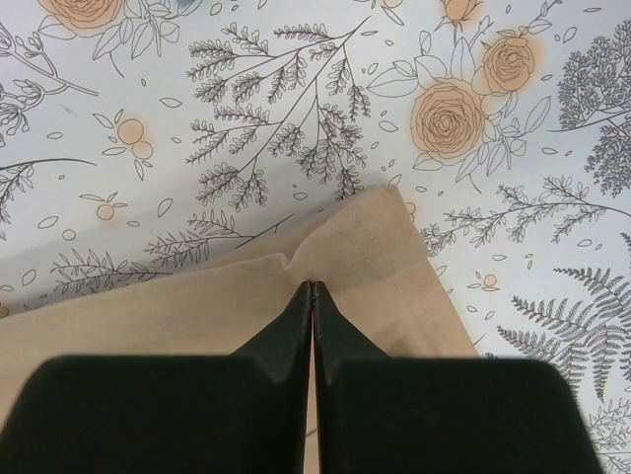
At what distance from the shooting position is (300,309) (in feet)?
0.368

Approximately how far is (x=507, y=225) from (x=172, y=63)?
0.628ft

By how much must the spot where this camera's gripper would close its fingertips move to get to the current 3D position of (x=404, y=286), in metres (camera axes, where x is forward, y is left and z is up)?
(0.061, -0.050, -0.005)

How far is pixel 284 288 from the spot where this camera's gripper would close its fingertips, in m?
0.048

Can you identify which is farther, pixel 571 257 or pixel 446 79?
pixel 571 257

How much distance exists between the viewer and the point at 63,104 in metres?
0.180

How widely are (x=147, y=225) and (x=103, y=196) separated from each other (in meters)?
0.025

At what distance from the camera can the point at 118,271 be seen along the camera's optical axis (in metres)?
0.200

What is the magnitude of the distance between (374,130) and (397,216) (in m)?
0.045

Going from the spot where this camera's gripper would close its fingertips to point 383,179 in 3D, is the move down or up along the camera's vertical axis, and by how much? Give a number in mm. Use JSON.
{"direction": "up", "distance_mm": 51}

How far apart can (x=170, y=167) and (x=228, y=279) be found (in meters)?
0.063

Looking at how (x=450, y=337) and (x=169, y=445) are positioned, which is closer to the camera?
(x=169, y=445)

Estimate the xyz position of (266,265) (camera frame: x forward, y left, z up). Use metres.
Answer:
(0.190, 0.024, -0.012)

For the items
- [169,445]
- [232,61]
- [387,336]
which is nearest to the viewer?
[169,445]

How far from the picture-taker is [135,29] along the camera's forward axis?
6.90 inches

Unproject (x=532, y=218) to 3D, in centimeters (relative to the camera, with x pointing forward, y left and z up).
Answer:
(21.3, -12.0, 1.3)

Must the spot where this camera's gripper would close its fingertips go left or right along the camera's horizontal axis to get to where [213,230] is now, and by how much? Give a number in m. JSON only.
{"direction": "left", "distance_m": 0.051}

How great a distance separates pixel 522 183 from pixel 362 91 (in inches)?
3.93

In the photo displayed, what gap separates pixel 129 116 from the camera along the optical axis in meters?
0.184

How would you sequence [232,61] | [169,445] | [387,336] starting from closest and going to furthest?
[169,445], [232,61], [387,336]

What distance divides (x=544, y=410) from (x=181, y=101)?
0.192 meters

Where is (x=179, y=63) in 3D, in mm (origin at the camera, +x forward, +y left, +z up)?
(180, 64, 83)

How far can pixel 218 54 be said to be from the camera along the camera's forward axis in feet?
0.593

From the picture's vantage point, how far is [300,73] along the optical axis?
18.6cm

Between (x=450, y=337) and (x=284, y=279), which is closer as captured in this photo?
(x=284, y=279)

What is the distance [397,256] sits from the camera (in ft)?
0.671

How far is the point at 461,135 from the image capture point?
0.199 metres
